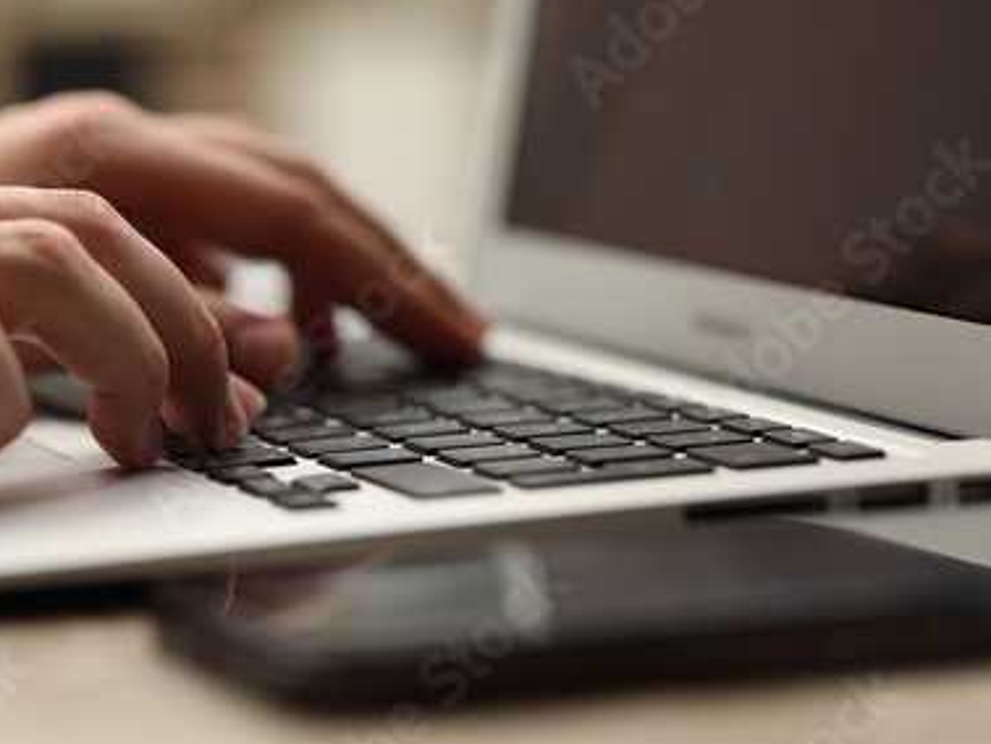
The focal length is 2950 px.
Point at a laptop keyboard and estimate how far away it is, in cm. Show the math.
Pixel: (494, 438)
Endpoints: (169, 444), (876, 449)
Size in pixels = sqrt((876 - 169)^2 + (449 - 444)^2) = 707 px
Actual size ≈ 12.7 cm
Distance from the camera = focal length * actual size / size in pixels = 2950 * 12.7 / 707 = 53.0 cm
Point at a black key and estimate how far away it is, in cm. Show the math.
Pixel: (614, 472)
Endpoints: (515, 483), (709, 467)
Size in pixels = sqrt((709 - 515)^2 + (483 - 467)^2) = 195 px
Actual size ≈ 3.3 cm
Distance from the camera = focal length * actual size / size in pixels = 2950 * 3.3 / 195 = 49.9 cm
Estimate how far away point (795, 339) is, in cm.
59.7
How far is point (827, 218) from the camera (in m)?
0.594
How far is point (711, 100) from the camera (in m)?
0.647
